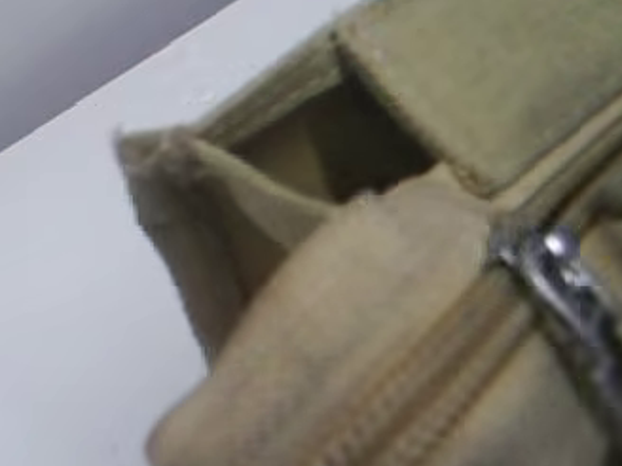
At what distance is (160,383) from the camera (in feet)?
1.014

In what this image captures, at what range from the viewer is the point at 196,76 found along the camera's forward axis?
1.401 feet

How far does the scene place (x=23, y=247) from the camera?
0.358 metres

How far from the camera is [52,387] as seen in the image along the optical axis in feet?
1.012

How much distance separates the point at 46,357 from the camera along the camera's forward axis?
318 millimetres

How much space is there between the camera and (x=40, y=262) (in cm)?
35.2

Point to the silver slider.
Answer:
(567,307)

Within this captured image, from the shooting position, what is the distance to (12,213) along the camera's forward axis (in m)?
0.374

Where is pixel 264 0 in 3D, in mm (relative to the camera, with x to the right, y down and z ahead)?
(-23, -114, 468)

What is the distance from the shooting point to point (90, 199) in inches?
14.80
